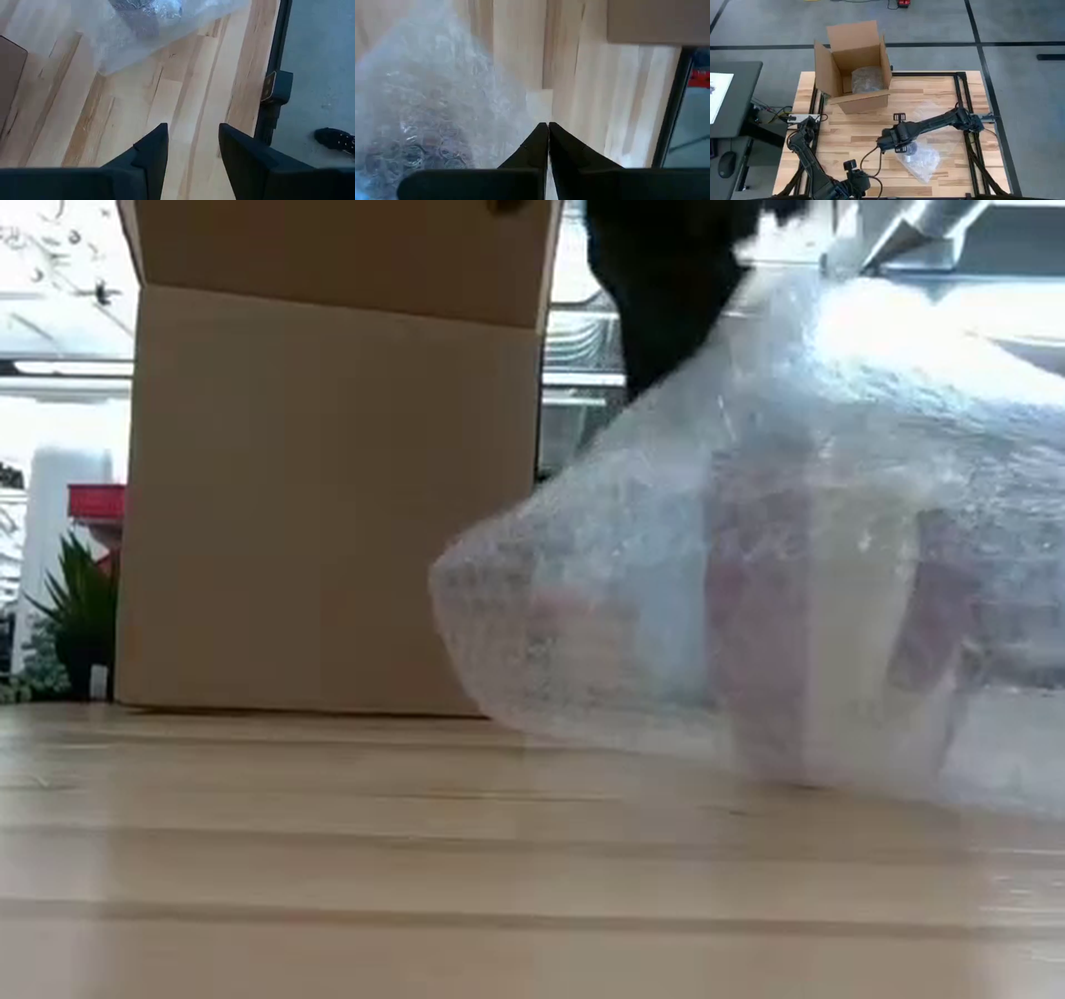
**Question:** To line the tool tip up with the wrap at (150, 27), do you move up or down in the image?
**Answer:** Up

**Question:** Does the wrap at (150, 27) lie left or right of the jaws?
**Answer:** Left

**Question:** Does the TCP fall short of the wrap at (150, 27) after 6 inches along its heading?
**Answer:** Yes

